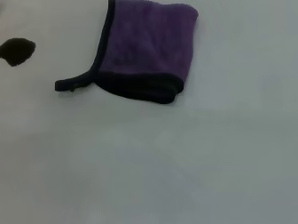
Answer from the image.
How far from the camera would you say the rag at (x=145, y=50) is? Tell me briefly.
Its depth is about 589 mm.
Can you estimate how far the rag at (x=145, y=50) is from the stain at (x=14, y=53)? Tell me briefly.
~146 mm
the stain at (x=14, y=53) further than 500 mm from cam
yes
How far is point (x=65, y=53) from me, looking through this camera? Tell me briefly.
It's about 612 mm away.
Could you estimate how far point (x=43, y=109) is from the camera? Tell me briefly.
About 572 mm from the camera.
Point (x=31, y=109) — depth? Tell me briefly.
I'd say 574 mm.
